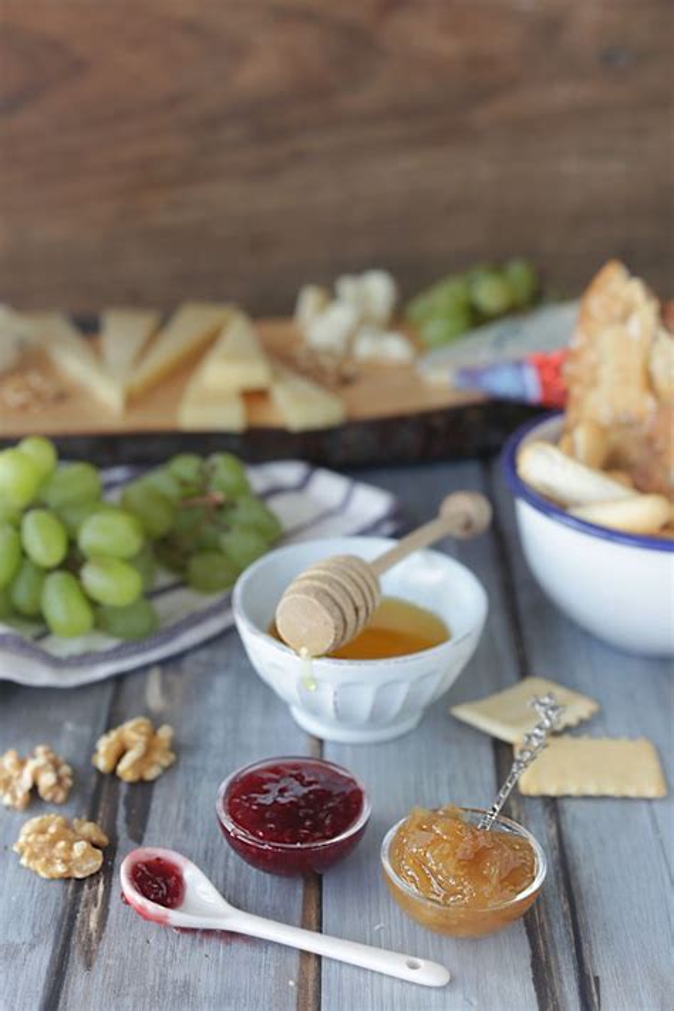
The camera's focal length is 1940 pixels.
How wide is the glass bowl of red jam located at <292, 814> where the fingers would close on it?
around 63 millimeters
teleop here, will the glass bowl of yellow jam located at <461, 870> fit between the pads at 130 millimeters open? Answer yes or no.
yes
camera to the glass bowl of red jam located at <292, 814> distance pls
around 815 millimeters
